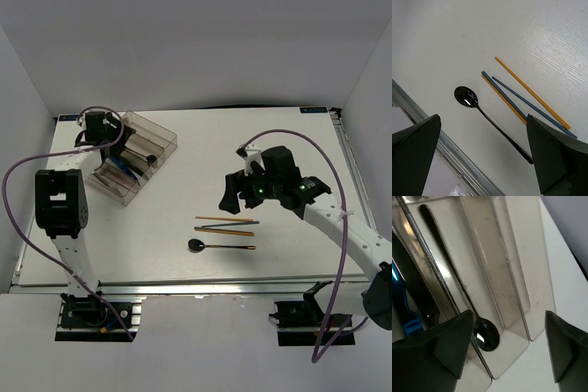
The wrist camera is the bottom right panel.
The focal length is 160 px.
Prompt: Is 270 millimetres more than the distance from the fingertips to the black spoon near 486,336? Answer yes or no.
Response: yes

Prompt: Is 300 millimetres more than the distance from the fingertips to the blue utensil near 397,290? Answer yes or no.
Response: yes

